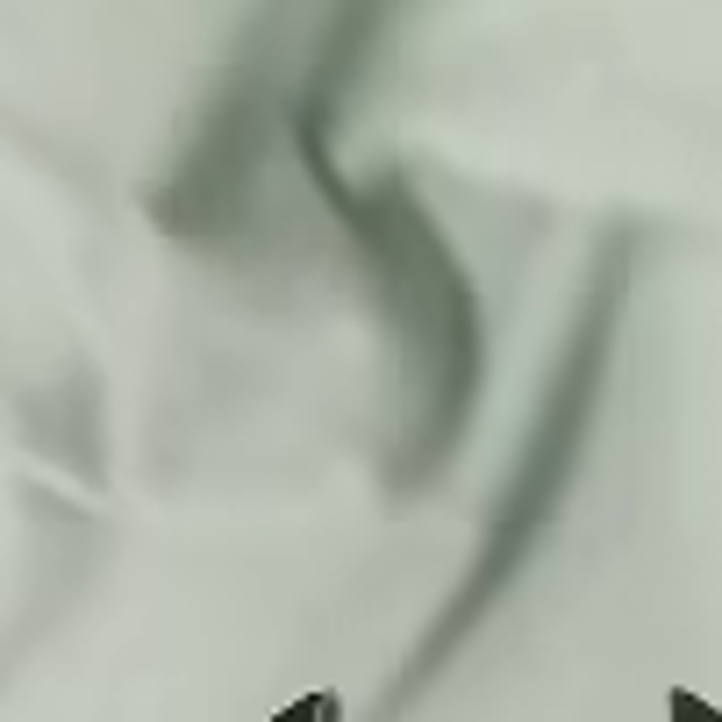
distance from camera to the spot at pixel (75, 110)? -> About 350 mm
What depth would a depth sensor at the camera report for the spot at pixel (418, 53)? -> About 313 mm
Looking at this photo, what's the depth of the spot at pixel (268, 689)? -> About 357 mm
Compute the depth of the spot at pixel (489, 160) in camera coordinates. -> About 311 mm
